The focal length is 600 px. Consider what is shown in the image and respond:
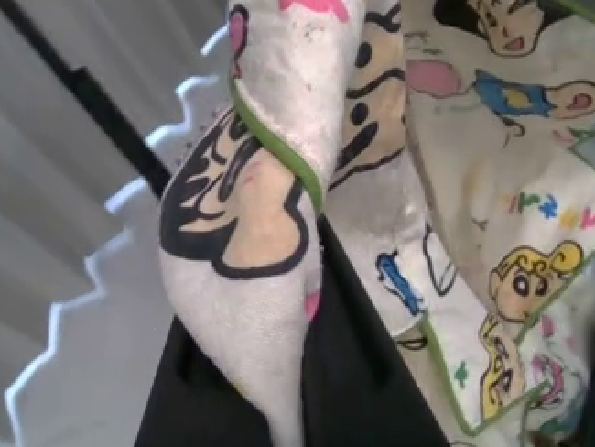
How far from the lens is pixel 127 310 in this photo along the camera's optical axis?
56.48 inches

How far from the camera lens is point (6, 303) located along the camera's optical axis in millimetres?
1323

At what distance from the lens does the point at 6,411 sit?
1356 mm

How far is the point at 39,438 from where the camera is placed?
1306 mm

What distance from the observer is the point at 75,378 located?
1.37m

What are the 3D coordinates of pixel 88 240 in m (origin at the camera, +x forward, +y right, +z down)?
(1.530, -0.558, 0.047)

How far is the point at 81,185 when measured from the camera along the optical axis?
1.48 meters

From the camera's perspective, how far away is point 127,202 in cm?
162.8

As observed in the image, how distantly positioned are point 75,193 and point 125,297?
29.7 cm

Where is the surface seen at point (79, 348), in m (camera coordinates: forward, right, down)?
(1.411, -0.538, 0.311)

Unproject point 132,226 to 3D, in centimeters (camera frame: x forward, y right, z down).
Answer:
(158.4, -45.1, 0.8)

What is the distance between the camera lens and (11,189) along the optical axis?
4.227ft

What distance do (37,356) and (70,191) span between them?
1.400 ft

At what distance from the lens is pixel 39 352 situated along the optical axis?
143.0 cm

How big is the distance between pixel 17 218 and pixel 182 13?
0.82m
